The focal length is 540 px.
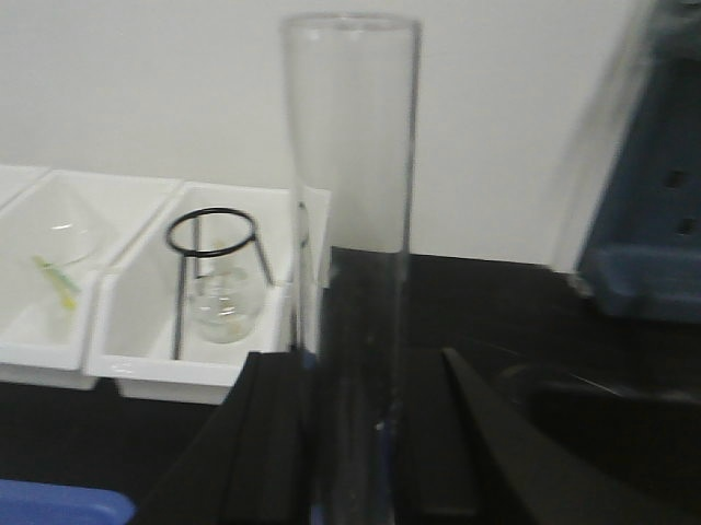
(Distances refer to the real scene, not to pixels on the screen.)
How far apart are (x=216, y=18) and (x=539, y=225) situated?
435 millimetres

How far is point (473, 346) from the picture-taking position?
22.21 inches

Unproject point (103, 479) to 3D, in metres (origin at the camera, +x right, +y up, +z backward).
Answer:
(-0.193, -0.181, -0.427)

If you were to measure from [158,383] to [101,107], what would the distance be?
35.0 centimetres

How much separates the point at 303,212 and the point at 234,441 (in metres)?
0.038

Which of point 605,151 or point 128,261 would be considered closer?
point 128,261

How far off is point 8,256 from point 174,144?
216mm

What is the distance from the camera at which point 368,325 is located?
0.305 ft

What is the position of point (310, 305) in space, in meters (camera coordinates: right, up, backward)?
(-0.007, -0.010, -0.098)

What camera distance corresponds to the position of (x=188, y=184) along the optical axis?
610 millimetres

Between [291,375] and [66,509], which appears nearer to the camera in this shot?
[291,375]

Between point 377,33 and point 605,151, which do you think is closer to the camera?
point 377,33

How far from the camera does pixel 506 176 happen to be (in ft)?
2.063

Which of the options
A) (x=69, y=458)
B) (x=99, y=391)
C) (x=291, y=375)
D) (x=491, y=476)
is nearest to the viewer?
(x=491, y=476)

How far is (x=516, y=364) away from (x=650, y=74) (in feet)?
1.021

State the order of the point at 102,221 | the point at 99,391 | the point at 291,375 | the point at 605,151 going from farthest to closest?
the point at 102,221 → the point at 605,151 → the point at 99,391 → the point at 291,375

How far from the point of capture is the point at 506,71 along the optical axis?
0.563 meters

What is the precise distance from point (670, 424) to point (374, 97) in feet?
1.753

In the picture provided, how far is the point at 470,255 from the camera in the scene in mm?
695

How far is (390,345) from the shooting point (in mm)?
95

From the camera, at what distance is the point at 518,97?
1.893 feet

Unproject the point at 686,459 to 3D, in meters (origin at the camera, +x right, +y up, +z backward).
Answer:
(0.287, -0.181, -0.469)

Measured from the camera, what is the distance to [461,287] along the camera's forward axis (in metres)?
0.644
